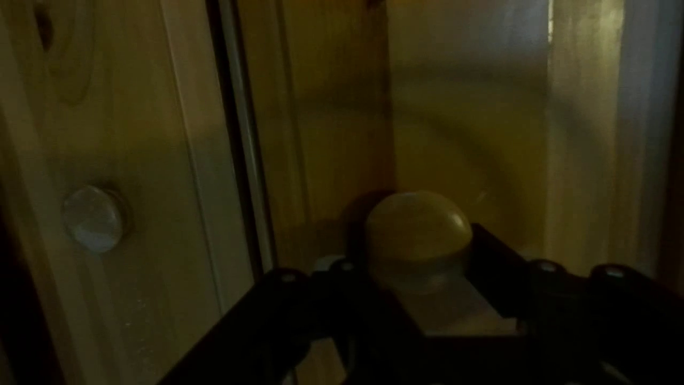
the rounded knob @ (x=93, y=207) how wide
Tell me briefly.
About 1.6 inches, judging by the image.
